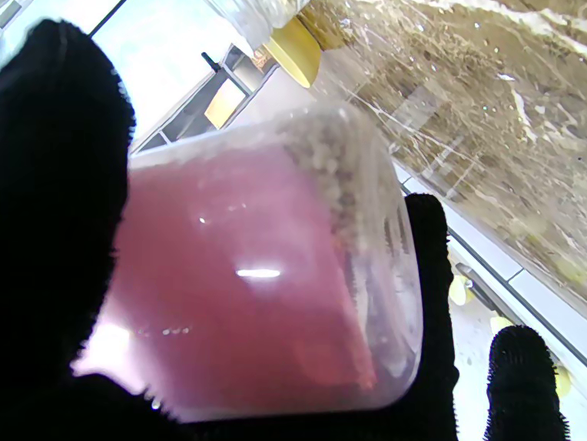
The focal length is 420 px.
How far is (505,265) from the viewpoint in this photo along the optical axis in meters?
0.622

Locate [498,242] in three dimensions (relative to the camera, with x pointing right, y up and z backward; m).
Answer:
(0.247, -0.026, -0.512)

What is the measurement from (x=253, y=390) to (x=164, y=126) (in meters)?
0.981

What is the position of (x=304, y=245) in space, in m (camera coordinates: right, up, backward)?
(0.002, -0.004, -0.074)

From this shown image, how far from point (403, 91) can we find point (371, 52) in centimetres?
4.2

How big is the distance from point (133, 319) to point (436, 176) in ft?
1.506

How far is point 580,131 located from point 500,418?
0.144m

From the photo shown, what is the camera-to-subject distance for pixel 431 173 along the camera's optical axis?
506 mm

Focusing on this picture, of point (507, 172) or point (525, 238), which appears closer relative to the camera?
point (507, 172)

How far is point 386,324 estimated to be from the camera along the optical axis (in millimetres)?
80

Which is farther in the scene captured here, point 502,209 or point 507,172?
point 502,209

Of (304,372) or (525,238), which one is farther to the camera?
(525,238)

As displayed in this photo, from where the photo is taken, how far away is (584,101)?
0.182 meters

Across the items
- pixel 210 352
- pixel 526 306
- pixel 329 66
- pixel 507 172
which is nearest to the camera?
pixel 210 352

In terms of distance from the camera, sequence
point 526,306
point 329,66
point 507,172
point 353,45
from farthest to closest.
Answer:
1. point 526,306
2. point 329,66
3. point 353,45
4. point 507,172

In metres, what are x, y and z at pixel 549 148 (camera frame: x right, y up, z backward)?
(0.143, 0.040, -0.237)

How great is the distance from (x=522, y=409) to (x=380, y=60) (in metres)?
0.286

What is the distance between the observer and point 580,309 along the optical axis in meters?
0.441

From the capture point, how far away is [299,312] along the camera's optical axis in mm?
77

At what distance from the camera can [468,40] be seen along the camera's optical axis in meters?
0.218

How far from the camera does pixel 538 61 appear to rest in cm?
18.5

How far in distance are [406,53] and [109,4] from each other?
1846 millimetres

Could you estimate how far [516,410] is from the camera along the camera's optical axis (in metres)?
0.129
